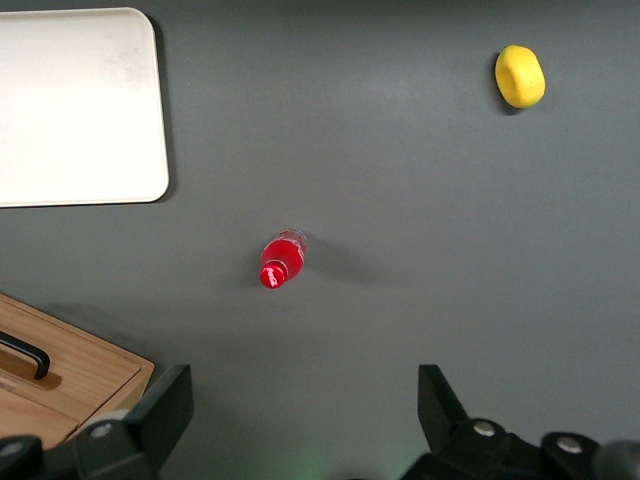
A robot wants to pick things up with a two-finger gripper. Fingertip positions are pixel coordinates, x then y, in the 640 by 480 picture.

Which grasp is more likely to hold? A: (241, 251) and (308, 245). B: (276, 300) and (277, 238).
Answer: B

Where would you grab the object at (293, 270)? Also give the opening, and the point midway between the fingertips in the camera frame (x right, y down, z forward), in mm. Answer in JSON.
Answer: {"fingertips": [[257, 253], [301, 277]], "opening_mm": 57, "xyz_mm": [-51, 29, 440]}

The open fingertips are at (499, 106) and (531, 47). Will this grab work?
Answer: Yes

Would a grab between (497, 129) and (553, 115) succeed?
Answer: No

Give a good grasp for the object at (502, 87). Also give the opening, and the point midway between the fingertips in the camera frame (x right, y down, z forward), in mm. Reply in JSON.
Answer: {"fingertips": [[488, 87], [545, 70]], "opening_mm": 81, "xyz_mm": [267, -225, 532]}

